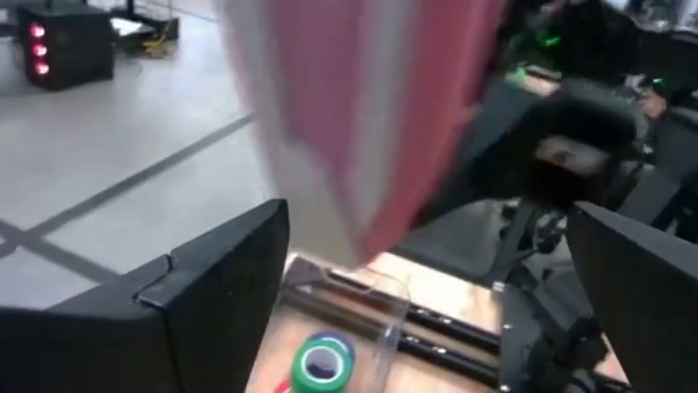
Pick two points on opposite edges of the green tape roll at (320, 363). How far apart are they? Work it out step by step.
True span ≈ 6.5 cm
Edges: (292, 365), (353, 365)
Span in the image = 353 - 292 = 61 px
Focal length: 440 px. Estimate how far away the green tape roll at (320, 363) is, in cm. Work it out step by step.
Depth = focal length * true span / span in the image = 440 * 6.5 / 61 = 46.9 cm
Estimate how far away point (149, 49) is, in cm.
361.0
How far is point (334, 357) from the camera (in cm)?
48.1
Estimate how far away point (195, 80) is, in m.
3.376
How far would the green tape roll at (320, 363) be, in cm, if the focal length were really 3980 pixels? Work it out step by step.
Depth = focal length * true span / span in the image = 3980 * 6.5 / 61 = 424.1 cm
